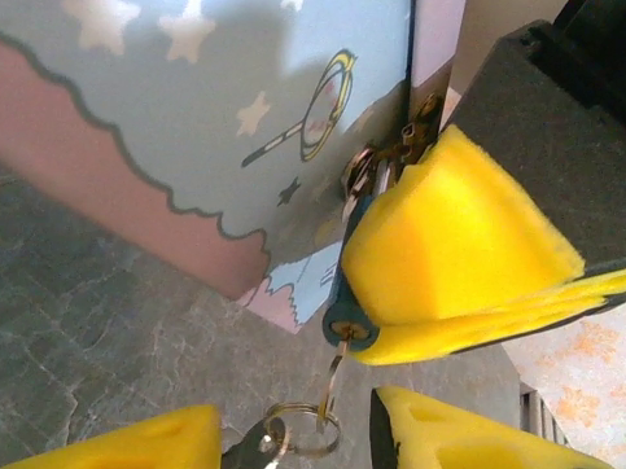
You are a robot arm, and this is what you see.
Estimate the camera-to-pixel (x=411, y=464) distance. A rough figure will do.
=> 7 cm
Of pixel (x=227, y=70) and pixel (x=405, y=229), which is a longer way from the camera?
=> pixel (x=405, y=229)
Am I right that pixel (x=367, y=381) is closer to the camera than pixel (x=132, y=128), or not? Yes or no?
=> no
